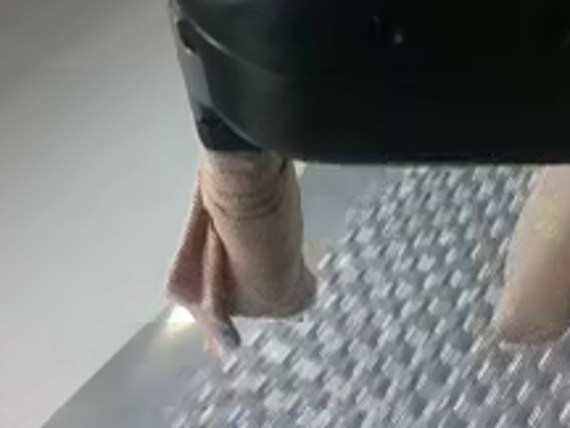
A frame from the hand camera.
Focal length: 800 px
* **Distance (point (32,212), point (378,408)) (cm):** 26.0
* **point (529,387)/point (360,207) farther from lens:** point (360,207)
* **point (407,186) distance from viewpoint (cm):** 44.8
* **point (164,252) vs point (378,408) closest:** point (378,408)
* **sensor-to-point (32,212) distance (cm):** 50.6
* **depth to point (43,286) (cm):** 46.0
